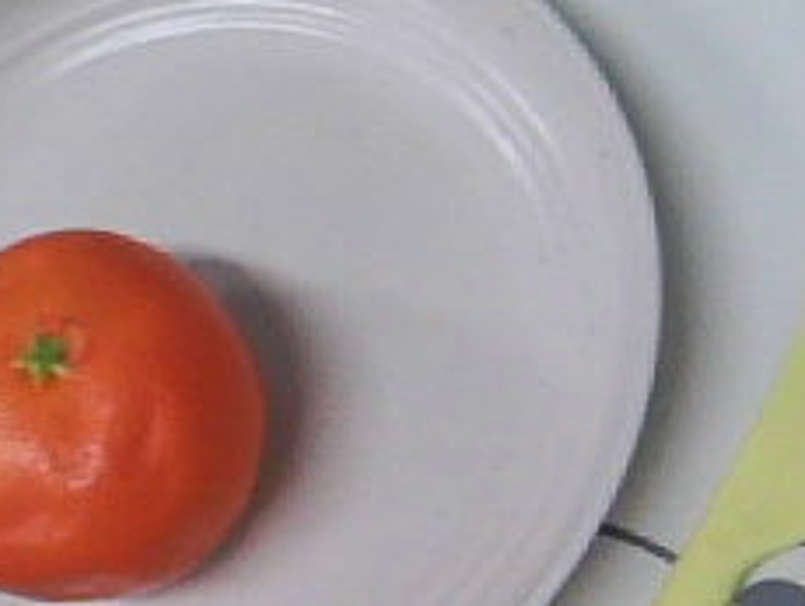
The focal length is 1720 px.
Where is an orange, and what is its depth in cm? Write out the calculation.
Location: (78, 404)
Edge pixels: (78, 232), (78, 597)
Apparent size = 597 - 232 = 365 px
Real size ≈ 6.8 cm
Distance = focal length * real size / apparent size = 1720 * 6.8 / 365 = 32.0 cm
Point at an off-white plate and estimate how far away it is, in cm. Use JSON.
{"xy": [281, 82], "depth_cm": 38.8}
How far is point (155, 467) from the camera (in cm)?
30.8
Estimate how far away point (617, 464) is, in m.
0.328
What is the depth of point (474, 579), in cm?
34.1
